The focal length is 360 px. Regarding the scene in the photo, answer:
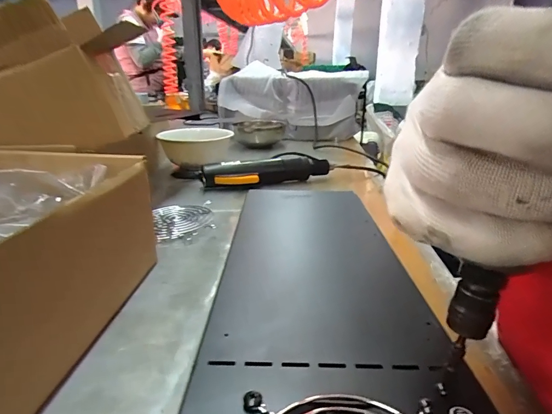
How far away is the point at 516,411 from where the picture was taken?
21.7 centimetres

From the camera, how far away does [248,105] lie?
947 millimetres

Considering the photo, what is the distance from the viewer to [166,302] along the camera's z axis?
297 millimetres

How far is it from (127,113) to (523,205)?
1.296 feet

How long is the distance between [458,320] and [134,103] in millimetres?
413

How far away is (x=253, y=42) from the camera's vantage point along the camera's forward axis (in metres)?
1.594

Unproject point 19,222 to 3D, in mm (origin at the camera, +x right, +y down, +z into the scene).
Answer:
(-212, 12, 301)

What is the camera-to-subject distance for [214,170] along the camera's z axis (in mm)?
570

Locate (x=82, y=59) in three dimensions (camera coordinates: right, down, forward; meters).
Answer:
(-0.187, -0.142, 0.351)

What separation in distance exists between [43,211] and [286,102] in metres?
0.728

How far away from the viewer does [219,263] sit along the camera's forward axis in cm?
35.6

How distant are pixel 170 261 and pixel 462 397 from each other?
0.272 m

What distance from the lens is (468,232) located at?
0.131 metres

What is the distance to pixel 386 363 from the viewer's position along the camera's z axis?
19.9 cm

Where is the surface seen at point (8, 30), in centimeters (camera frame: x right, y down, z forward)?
(-23.8, -15.7, 32.4)

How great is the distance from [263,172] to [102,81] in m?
0.270

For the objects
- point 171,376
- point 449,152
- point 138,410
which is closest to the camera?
point 449,152

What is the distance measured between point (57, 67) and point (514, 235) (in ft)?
1.268

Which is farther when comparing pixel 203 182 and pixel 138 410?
pixel 203 182

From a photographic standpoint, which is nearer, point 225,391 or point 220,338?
point 225,391

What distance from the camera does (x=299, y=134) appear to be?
3.166 feet

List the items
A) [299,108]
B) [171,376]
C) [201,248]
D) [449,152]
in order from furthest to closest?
[299,108], [201,248], [171,376], [449,152]

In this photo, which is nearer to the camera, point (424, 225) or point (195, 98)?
point (424, 225)
